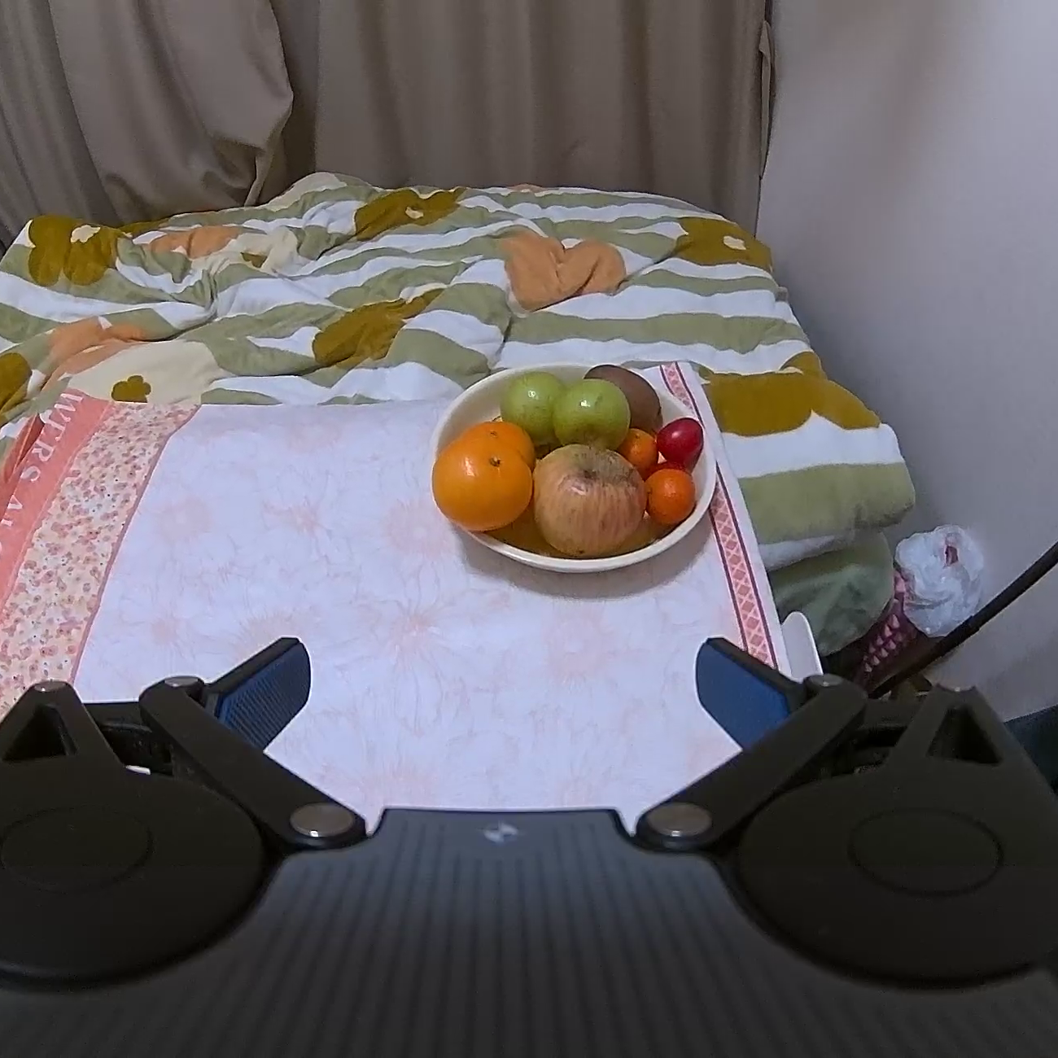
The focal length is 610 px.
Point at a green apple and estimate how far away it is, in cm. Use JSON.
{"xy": [593, 413], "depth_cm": 38.9}
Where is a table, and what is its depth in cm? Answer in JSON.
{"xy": [345, 538], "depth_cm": 41.6}
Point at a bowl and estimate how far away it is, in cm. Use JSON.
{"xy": [705, 497], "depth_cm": 38.6}
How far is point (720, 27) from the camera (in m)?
1.012
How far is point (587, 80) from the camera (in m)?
1.166
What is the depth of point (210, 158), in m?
1.197
